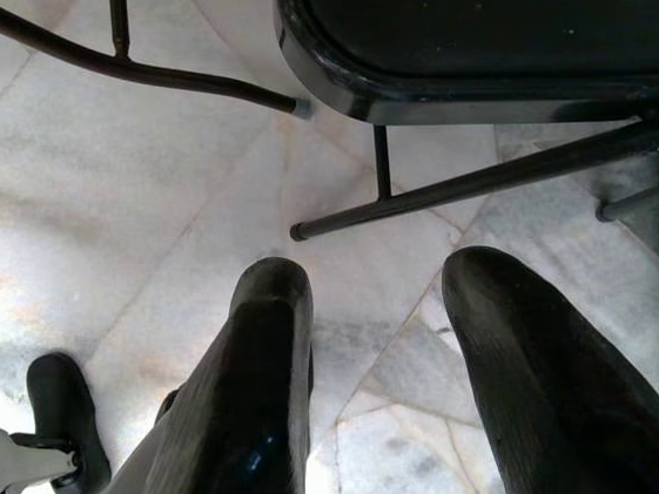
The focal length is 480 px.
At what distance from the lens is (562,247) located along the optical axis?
2.209 feet

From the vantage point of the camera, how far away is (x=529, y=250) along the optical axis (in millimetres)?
670

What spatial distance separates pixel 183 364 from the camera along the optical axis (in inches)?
25.06

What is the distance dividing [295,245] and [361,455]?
0.301m

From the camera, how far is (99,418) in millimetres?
629

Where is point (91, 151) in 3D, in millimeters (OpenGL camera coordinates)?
(-330, 131, -651)

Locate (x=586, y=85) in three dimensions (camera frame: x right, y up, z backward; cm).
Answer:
(14.4, 9.1, -26.5)

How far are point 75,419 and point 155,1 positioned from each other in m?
0.580

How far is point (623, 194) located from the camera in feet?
2.237

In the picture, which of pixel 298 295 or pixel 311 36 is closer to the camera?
pixel 298 295

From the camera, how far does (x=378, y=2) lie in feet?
0.830

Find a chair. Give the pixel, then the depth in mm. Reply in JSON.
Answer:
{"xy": [476, 45], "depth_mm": 256}

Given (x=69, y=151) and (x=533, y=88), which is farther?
(x=69, y=151)

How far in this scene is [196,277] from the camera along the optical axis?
0.645 metres

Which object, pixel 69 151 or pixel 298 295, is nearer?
pixel 298 295

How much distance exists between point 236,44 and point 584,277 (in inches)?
23.38

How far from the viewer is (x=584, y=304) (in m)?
0.672

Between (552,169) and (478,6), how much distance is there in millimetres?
139
